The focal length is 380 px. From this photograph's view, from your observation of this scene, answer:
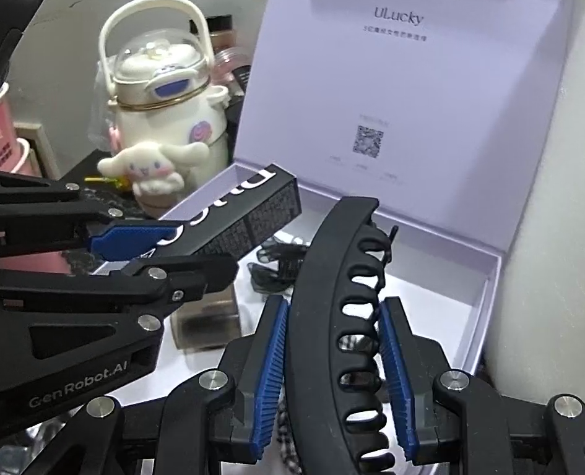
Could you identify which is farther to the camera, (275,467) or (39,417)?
(275,467)

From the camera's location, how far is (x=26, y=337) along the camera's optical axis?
3.05 inches

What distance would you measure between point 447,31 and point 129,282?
0.739 ft

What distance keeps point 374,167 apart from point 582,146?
13.7 cm

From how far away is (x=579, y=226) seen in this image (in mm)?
151

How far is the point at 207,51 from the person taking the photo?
28.2 cm

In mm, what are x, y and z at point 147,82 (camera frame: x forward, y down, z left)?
(247, -109, 108)

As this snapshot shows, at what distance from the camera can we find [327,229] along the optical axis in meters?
0.136

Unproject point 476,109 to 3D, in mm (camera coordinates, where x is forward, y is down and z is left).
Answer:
(205, -78, -112)

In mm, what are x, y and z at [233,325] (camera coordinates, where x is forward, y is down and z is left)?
(231, 54, 37)

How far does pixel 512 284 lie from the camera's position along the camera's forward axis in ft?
0.679

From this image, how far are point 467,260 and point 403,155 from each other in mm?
83

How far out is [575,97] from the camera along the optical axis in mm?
155

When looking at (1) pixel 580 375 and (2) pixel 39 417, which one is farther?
(1) pixel 580 375

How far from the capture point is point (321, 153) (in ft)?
0.881

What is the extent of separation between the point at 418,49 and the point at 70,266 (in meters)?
0.323

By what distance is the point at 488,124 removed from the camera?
20.3 cm

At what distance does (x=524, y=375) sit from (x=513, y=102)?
6.52 inches

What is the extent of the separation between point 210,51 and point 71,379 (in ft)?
0.912

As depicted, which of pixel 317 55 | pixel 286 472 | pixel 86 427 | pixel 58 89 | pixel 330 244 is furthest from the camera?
pixel 58 89

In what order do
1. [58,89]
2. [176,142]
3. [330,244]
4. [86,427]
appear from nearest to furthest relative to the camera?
[86,427]
[330,244]
[176,142]
[58,89]

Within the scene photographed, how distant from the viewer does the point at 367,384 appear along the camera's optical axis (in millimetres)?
103

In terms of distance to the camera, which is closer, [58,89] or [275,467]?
[275,467]
